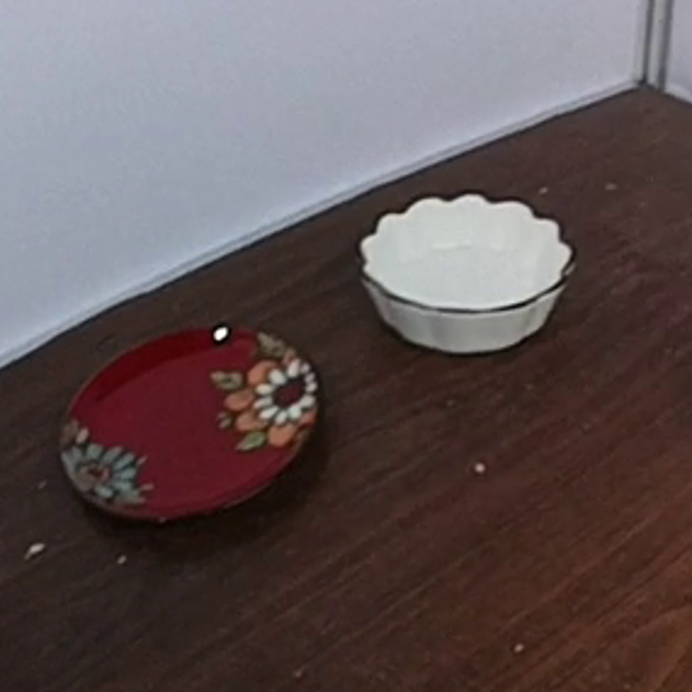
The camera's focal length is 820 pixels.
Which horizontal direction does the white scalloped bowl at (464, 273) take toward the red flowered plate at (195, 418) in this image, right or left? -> Left.
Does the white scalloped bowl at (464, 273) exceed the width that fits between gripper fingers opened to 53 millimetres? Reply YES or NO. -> YES.
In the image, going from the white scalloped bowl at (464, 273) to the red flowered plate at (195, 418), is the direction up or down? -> Down.
